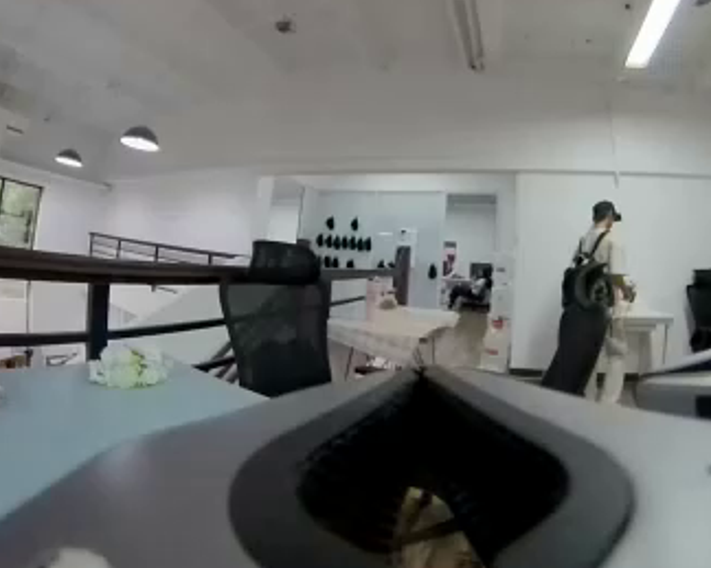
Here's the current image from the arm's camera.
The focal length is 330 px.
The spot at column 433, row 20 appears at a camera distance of 261.0 cm.
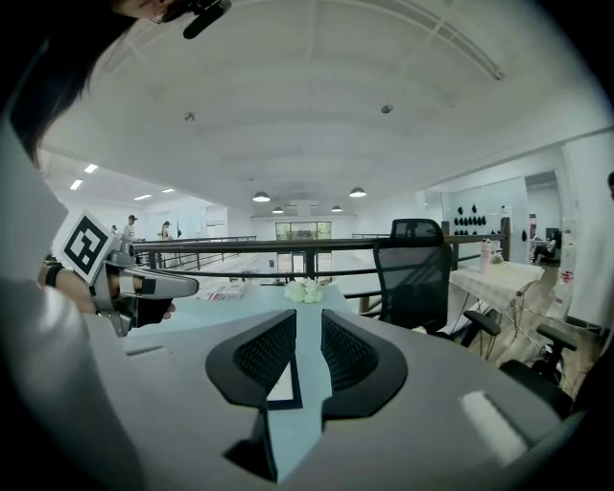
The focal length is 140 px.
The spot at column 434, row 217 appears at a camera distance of 372.1 cm.
